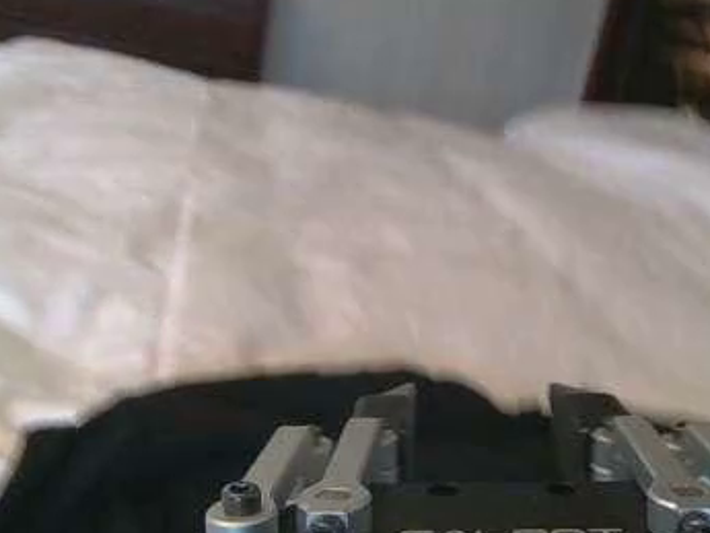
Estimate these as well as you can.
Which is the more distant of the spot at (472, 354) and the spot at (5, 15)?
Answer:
The spot at (5, 15).
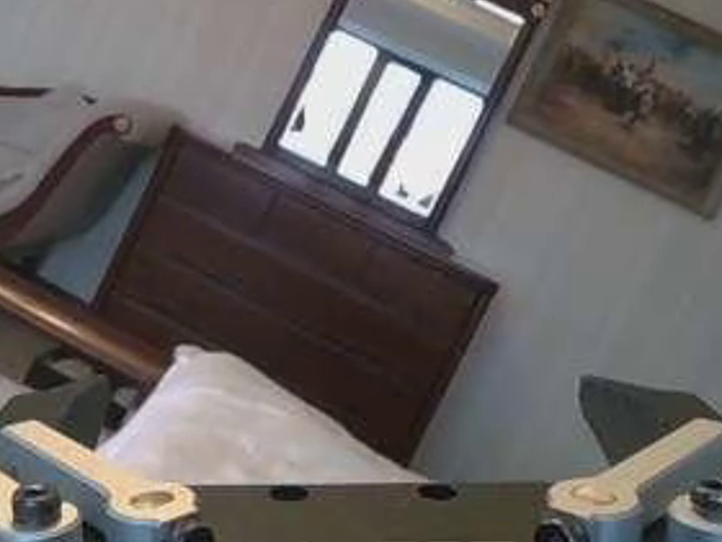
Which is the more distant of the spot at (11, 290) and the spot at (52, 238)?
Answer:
The spot at (52, 238).
